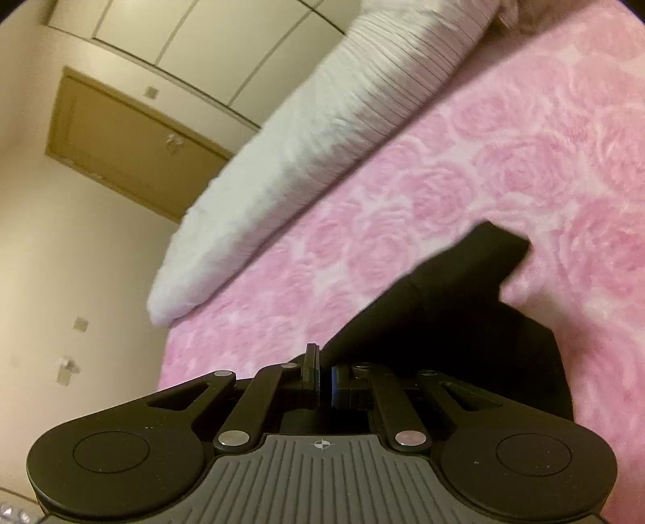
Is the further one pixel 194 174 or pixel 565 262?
pixel 194 174

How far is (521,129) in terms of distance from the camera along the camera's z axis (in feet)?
0.97

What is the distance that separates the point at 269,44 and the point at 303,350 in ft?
5.76

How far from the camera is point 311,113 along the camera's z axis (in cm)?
59.0

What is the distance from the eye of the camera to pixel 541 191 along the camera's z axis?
10.17 inches

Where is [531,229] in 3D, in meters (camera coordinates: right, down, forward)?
(0.218, -0.051, 0.258)

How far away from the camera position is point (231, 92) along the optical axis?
159.8cm

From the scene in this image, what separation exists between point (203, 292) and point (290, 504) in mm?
952

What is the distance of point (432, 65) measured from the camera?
0.40 meters

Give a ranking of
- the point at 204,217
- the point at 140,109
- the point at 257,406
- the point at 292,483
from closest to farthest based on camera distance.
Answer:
the point at 292,483 < the point at 257,406 < the point at 204,217 < the point at 140,109

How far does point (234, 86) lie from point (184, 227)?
1036 millimetres

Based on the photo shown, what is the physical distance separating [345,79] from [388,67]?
13.3 cm

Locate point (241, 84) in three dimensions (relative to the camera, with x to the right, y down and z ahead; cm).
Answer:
(-51.4, -122.0, 155.5)

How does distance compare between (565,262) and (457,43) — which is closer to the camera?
(565,262)

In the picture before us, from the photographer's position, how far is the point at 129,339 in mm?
1664

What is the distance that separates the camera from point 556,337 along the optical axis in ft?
0.67

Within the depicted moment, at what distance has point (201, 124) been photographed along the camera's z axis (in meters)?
1.77

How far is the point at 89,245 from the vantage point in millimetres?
1695

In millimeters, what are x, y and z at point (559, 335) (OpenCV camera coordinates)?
(208, 50, 201)

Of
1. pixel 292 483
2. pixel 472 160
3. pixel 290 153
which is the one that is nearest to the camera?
pixel 292 483

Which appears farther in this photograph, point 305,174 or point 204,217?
point 204,217

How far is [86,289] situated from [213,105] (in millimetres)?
1501

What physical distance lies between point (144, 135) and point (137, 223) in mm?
728
